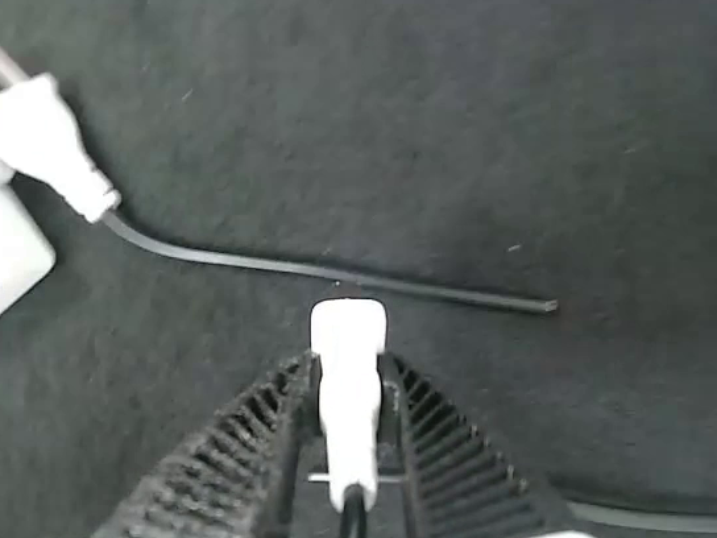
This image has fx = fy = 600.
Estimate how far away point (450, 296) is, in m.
0.166
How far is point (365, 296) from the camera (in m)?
0.169
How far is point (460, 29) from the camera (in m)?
0.161
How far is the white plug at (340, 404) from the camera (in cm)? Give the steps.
True size ≈ 1.2 cm
Edge pixels: (319, 404), (380, 404)
Size in pixels = 380 - 319 = 61 px
Distance from the camera = focal length · true size / size in pixels = 600 · 1.2 / 61 = 11.8 cm
